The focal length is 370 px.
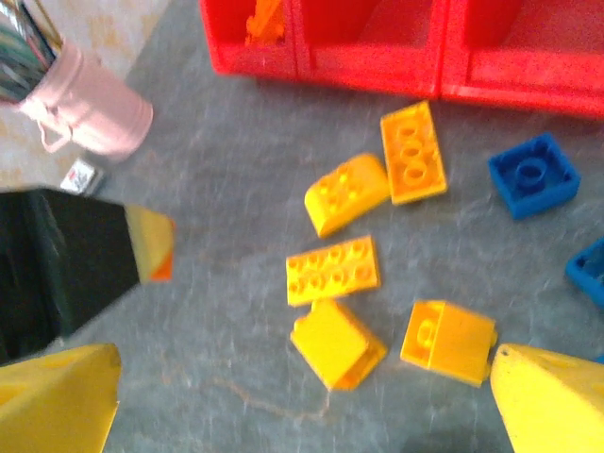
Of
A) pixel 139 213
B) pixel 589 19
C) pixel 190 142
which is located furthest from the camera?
pixel 190 142

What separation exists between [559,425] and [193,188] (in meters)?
0.34

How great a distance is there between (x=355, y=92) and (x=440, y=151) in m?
0.10

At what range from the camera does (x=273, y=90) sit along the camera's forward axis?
14.19 inches

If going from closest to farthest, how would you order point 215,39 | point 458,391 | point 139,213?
point 139,213
point 458,391
point 215,39

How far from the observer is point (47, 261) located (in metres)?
0.14

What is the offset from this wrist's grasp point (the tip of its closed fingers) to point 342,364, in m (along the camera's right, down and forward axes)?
(0.019, 0.038, 0.098)

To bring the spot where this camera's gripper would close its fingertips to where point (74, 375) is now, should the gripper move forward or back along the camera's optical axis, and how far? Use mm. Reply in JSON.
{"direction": "back", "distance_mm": 18}

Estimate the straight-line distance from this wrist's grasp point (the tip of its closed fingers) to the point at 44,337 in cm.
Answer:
10.9

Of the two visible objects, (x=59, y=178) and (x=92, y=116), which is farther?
(x=59, y=178)

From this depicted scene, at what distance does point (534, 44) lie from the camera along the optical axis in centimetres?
23.6

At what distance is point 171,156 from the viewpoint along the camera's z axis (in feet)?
1.34

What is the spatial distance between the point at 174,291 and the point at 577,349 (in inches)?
11.26

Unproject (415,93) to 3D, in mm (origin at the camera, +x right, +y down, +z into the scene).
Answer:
(71, -84, 238)

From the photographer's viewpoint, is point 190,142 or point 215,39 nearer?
point 215,39

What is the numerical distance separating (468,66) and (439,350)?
156 mm

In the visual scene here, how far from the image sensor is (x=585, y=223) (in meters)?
0.19

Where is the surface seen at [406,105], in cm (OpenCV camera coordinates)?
(7.5, -8.8, 27.3)

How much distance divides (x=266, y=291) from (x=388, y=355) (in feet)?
0.33

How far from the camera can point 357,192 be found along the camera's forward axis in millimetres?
240

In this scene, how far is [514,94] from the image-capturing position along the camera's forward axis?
7.86 inches

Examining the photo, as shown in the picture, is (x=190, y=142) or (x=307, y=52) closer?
(x=307, y=52)

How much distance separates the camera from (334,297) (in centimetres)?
24.3

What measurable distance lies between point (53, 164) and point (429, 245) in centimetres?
58.9

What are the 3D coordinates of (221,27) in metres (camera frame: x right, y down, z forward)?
(-0.081, -0.188, 0.353)

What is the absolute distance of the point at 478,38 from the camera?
0.22 meters

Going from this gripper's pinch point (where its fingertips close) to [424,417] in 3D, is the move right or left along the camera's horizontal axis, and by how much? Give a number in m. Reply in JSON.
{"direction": "right", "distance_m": 0.062}
